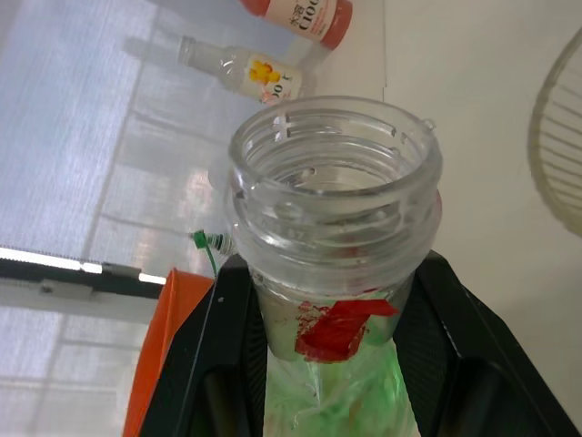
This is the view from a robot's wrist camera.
how about the point at (x=176, y=132), is it farther than 0.4 m from the camera
(Y/N)
Y
how about the point at (x=402, y=235), is it farther than 0.2 m from the camera
(Y/N)
N
how about the point at (x=242, y=139), is it farther than 0.1 m from the camera
(Y/N)
N
how about the point at (x=497, y=330), is it farther than 0.14 m from the camera
(Y/N)
N
how about the point at (x=370, y=409), is it farther than 0.05 m from the camera
(Y/N)
Y
how about the point at (x=47, y=167), is it farther than 0.9 m from the camera
(Y/N)
N
How far is the point at (x=47, y=167) located from the point at (x=497, y=330)?
It comes to 0.814 m.
For this image, determine the depth of the point at (x=466, y=322).
The point at (x=466, y=322) sits about 0.062 m away.
